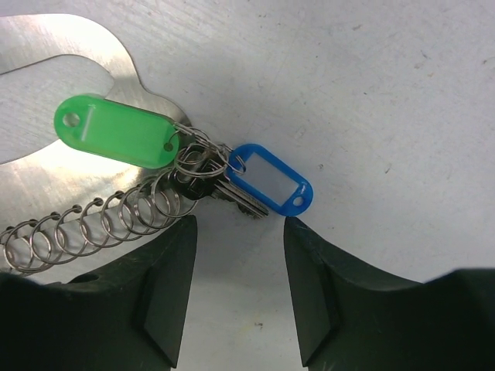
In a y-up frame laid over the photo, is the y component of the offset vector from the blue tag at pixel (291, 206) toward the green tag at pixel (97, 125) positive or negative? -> positive
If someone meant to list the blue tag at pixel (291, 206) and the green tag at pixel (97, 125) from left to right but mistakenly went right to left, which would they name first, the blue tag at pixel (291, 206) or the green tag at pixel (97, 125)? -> the blue tag
